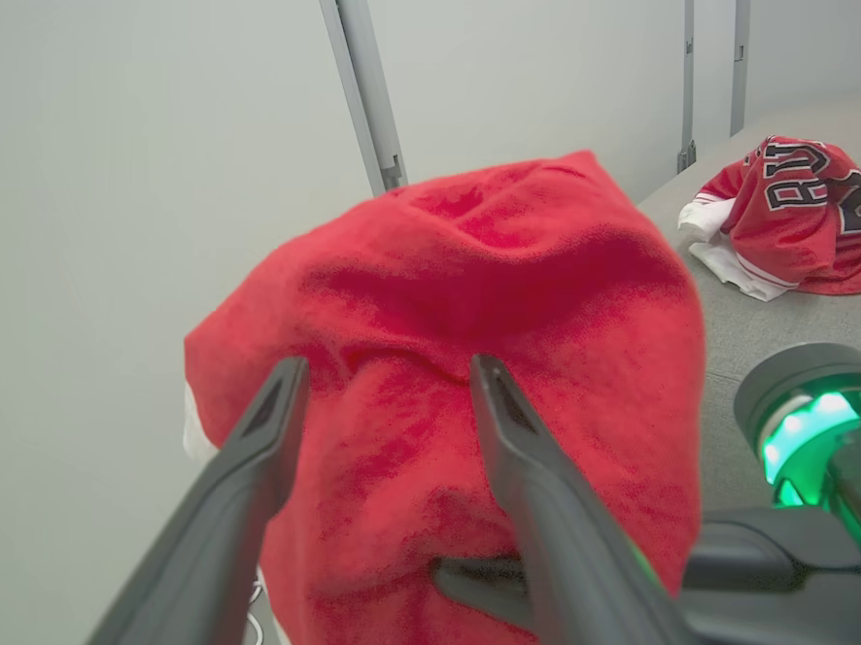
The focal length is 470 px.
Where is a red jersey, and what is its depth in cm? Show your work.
Pixel: (810, 219)
Edges: (765, 301), (829, 145)
Apparent size = √((829 - 765)² + (301 - 145)²) = 169 px
Actual size ≈ 13.2 cm
Distance = focal length · actual size / apparent size = 470 · 13.2 / 169 = 36.7 cm
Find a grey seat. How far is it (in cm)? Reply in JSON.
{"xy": [801, 321], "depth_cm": 38.6}
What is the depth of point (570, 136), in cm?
102.5
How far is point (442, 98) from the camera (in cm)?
76.4
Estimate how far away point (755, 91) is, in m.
1.30
